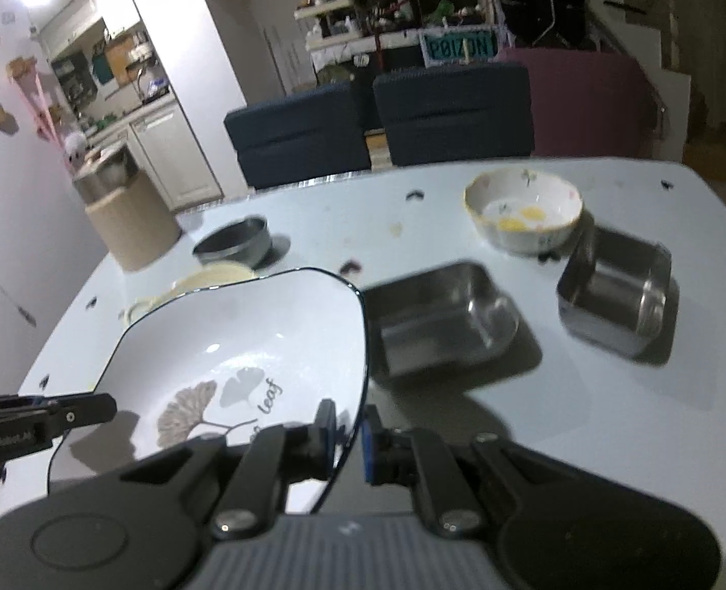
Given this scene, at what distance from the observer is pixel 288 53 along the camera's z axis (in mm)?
2172

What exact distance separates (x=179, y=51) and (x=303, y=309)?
2.382 metres

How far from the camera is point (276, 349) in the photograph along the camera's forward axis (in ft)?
0.688

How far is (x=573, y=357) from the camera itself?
0.312 metres

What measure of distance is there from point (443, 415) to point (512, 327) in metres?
0.095

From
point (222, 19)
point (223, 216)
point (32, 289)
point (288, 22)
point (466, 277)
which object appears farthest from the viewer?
point (288, 22)

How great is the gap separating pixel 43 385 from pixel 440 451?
0.698 meters

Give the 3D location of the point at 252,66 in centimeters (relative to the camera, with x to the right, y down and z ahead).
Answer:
(-67.4, -145.6, 200.8)

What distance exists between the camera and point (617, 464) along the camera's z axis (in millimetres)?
229

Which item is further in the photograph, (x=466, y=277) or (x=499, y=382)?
(x=466, y=277)

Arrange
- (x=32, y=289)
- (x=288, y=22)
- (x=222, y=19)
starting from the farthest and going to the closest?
1. (x=288, y=22)
2. (x=222, y=19)
3. (x=32, y=289)

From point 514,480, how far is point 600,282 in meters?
0.382

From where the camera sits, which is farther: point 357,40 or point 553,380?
point 357,40

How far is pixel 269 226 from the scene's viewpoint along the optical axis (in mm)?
607

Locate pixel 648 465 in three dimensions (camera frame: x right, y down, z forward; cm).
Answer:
(23.4, 13.1, 21.8)

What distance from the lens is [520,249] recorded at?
0.410m

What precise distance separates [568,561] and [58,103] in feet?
4.992

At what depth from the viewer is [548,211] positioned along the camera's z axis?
45.2cm

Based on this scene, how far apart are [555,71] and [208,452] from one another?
6.572 ft

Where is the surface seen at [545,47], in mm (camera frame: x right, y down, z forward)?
(938, -1286, 1469)

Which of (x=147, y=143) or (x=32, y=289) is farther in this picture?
(x=147, y=143)

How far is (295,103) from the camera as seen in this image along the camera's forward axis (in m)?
0.910

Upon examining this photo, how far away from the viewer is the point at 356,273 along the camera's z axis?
468mm
